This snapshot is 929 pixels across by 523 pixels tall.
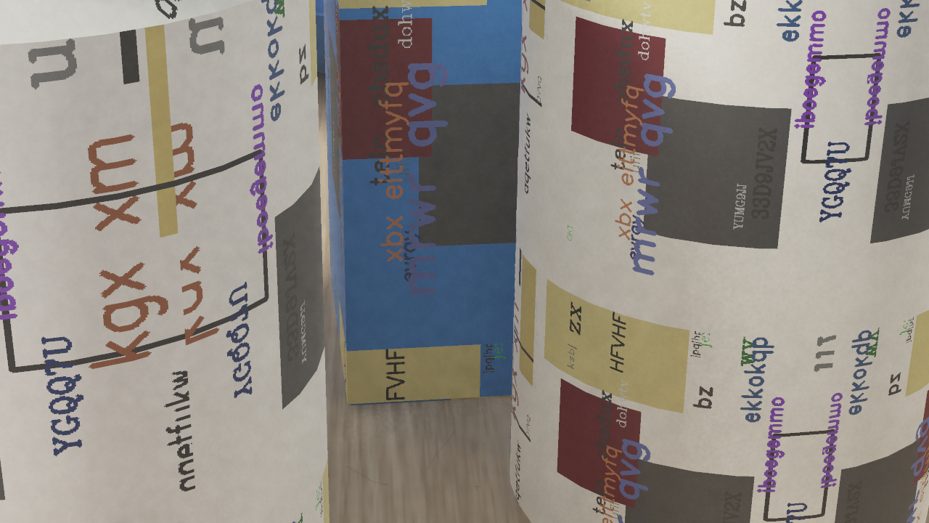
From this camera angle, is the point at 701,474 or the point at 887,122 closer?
the point at 887,122

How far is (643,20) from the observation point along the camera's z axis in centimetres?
22.9

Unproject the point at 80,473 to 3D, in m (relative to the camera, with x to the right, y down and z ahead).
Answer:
(-0.046, 0.026, 0.195)

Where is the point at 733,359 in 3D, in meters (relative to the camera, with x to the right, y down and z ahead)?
(0.041, 0.015, 0.244)

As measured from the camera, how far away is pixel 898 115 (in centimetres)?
23.1

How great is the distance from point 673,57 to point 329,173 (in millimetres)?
150

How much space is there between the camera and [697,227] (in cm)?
23.7

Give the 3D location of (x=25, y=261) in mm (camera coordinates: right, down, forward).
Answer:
(-50, 0, 182)

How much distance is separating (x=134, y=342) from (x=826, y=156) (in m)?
0.10

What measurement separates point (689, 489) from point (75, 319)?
11.0cm

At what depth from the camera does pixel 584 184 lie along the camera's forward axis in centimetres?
24.6

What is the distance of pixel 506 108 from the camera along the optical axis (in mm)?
307

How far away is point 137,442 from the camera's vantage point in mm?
197

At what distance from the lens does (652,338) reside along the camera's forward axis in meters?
0.25

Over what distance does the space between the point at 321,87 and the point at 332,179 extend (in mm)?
167

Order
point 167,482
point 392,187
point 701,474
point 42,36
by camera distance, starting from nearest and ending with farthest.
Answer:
point 42,36, point 167,482, point 701,474, point 392,187

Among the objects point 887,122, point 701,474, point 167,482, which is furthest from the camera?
point 701,474

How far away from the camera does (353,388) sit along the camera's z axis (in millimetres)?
328

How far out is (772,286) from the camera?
0.24 metres

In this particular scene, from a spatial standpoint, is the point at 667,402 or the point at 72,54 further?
the point at 667,402

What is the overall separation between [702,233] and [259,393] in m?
0.07
